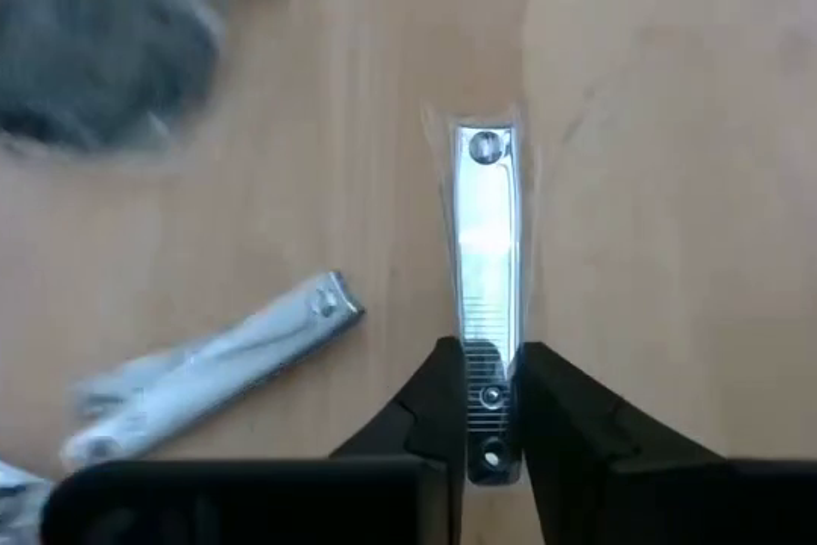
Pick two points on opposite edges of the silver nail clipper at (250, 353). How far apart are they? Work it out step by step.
True size ≈ 8.1 cm
Endpoints: (73, 436), (358, 303)
Apparent size = √((358 − 73)² + (436 − 303)²) = 315 px
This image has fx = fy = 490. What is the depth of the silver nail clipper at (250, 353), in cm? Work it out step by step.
Distance from the camera = focal length × true size ÷ apparent size = 490 × 8.1 ÷ 315 = 12.6 cm
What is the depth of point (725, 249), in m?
0.16
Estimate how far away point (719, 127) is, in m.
0.18
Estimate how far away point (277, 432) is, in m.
0.13
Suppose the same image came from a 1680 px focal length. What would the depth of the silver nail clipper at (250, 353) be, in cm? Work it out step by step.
Distance from the camera = focal length × true size ÷ apparent size = 1680 × 8.1 ÷ 315 = 43.2 cm
